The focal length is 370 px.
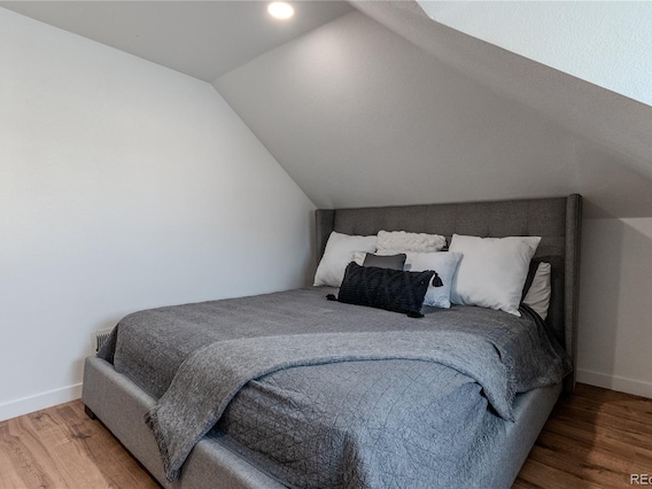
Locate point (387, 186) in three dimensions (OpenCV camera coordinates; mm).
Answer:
(510, -478, 3020)

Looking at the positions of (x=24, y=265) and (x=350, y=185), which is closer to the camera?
(x=24, y=265)

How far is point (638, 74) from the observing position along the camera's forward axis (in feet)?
2.90

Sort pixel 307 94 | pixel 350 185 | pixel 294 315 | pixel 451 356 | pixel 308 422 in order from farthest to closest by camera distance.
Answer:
pixel 350 185 > pixel 307 94 > pixel 294 315 > pixel 451 356 > pixel 308 422

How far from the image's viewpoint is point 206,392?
1293 millimetres

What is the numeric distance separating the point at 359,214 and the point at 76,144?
2162 mm

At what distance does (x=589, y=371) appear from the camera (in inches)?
95.8

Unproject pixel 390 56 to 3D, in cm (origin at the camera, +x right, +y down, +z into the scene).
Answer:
(37, -106, 207)

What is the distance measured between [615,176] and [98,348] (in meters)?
3.26

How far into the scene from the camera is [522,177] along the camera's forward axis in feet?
7.69

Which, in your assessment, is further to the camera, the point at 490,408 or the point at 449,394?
the point at 490,408

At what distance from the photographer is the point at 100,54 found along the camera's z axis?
8.02 ft

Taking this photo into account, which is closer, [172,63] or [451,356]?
[451,356]

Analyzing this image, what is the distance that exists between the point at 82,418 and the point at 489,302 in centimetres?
241

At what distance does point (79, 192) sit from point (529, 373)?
108 inches

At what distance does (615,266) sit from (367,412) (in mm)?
2231

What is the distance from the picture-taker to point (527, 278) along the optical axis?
2.29 meters

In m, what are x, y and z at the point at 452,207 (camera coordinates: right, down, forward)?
(0.97, -0.28, 2.78)

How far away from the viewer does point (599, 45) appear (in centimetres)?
91

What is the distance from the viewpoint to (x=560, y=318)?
226cm

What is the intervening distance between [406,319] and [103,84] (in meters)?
2.43

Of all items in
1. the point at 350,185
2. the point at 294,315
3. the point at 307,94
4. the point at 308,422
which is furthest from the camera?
the point at 350,185

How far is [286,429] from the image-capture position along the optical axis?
41.8 inches
